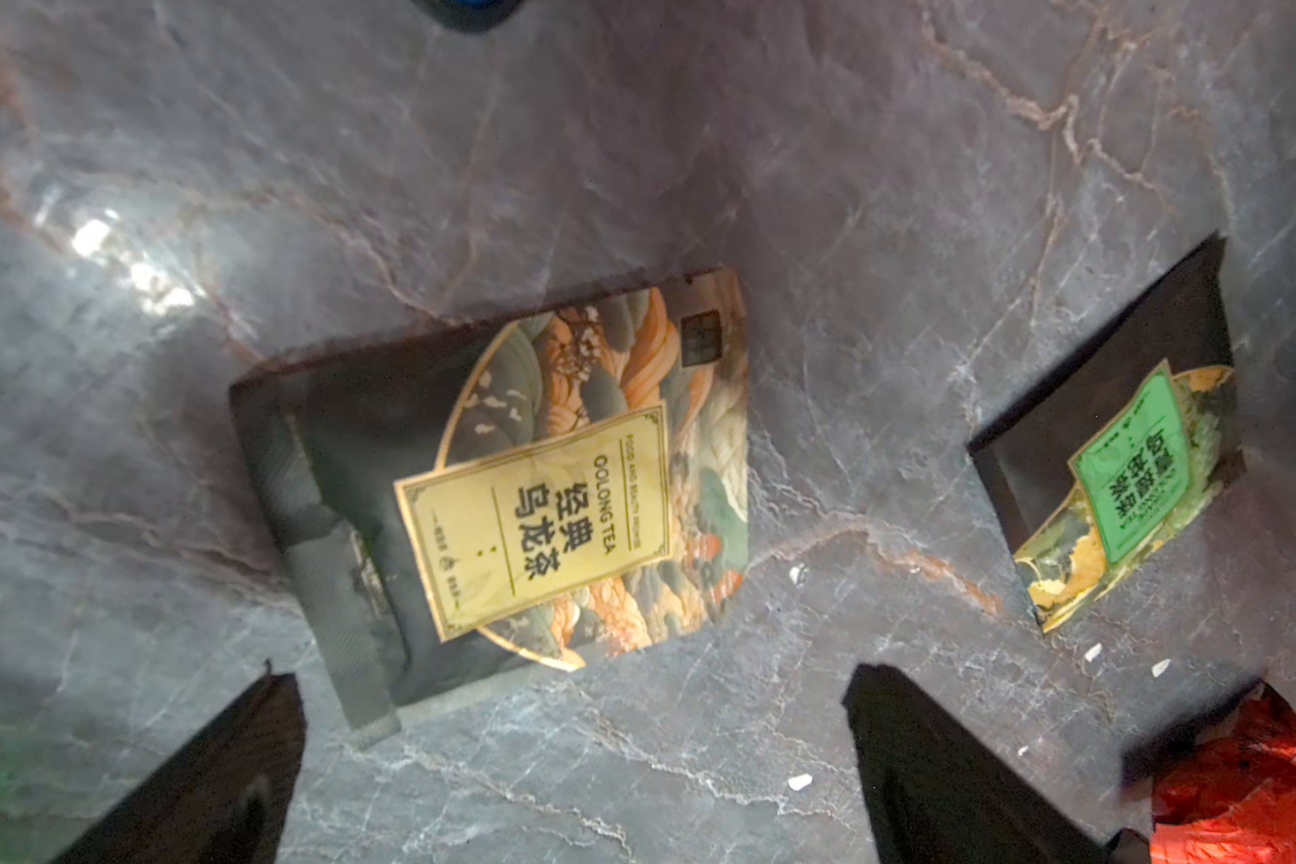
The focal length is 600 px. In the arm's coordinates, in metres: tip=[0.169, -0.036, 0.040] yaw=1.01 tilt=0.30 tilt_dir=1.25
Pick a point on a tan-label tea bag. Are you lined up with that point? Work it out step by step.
Tan-label tea bag: at (517, 488)
Spot straight below the gripper: (537, 574)
Offset right in the image: about -0.004 m
Offset up in the image: about 0.021 m
Image right, in the arm's axes = (cos(yaw), sin(yaw)) = (cos(1.01), sin(1.01)) = (0.532, 0.847)
Image up, in the arm's axes = (-sin(yaw), cos(yaw)) = (-0.847, 0.532)
Move = offset right * image right + offset up * image up = -0.004 * (0.532, 0.847) + 0.021 * (-0.847, 0.532) = (-0.020, 0.008) m
Goal = tip + move = (0.169, -0.036) + (-0.020, 0.008) = (0.149, -0.028) m
Distance to move = sqrt((-0.020)^2 + 0.008^2) = 0.022 m
Lined up (within 0.02 m)? 0.022 >= 0.02, so no
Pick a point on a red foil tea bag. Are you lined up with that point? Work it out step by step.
Red foil tea bag: at (1242, 800)
Spot straight below the gripper: (537, 574)
Offset right in the image: about 0.261 m
Offset up in the image: about -0.144 m
Image right, in the arm's axes = (cos(yaw), sin(yaw)) = (cos(1.01), sin(1.01)) = (0.532, 0.847)
Image up, in the arm's axes = (-sin(yaw), cos(yaw)) = (-0.847, 0.532)
Move = offset right * image right + offset up * image up = 0.261 * (0.532, 0.847) + (-0.144) * (-0.847, 0.532) = (0.261, 0.144) m
Goal = tip + move = (0.169, -0.036) + (0.261, 0.144) = (0.430, 0.108) m
Distance to move = sqrt(0.261^2 + 0.144^2) = 0.298 m
Lined up (within 0.02 m)? 0.298 >= 0.02, so no
